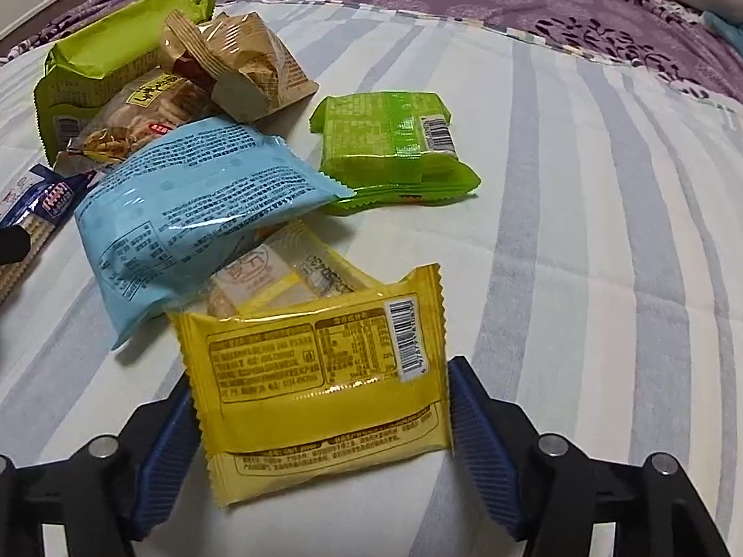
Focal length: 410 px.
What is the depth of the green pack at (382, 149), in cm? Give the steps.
Actual span ≈ 5.5 cm
Endpoints: (322, 157), (452, 141)
Span in pixels = √((452 - 322)² + (157 - 141)²) = 131 px
Depth = focal length · actual span / span in pixels = 410 · 5.5 / 131 = 17.2 cm
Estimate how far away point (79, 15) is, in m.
0.700
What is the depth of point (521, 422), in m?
0.082
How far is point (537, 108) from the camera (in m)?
0.226
